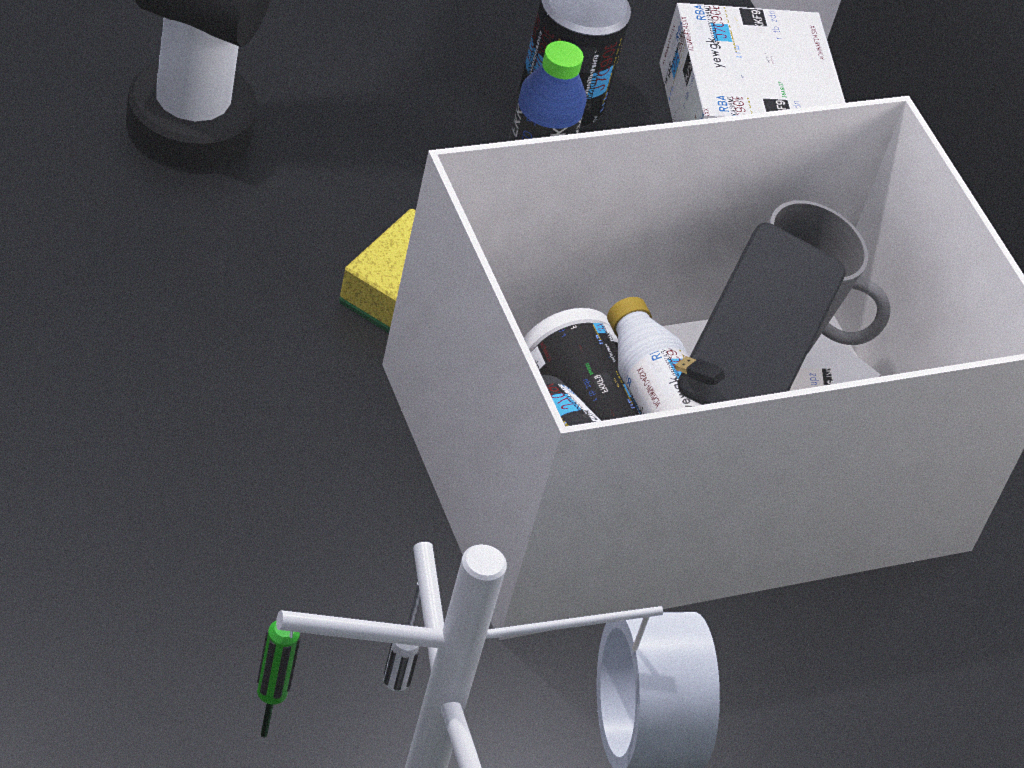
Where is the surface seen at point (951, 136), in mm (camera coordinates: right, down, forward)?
(441, -248, 2566)

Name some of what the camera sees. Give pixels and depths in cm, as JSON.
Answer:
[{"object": "screwdriver", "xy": [276, 669], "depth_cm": 142.8}, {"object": "USB stick", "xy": [700, 370], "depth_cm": 175.0}]

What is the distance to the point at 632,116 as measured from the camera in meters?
2.159

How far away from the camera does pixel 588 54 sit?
6.789 feet

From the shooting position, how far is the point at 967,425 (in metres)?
1.765

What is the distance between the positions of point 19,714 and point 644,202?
584 mm

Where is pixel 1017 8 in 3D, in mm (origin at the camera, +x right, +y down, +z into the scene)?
(479, -356, 2426)

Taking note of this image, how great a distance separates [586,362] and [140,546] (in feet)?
1.128

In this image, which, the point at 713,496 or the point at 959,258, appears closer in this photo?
the point at 713,496

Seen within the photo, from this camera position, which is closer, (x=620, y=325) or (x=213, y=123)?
(x=620, y=325)

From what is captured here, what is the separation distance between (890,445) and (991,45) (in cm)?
84.0

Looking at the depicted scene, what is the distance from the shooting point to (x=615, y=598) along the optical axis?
1.776m

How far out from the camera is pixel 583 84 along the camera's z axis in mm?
2094

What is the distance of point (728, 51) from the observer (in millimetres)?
2131

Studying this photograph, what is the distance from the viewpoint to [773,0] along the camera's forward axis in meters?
3.806

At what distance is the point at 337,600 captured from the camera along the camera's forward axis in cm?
176.2

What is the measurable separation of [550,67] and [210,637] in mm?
543
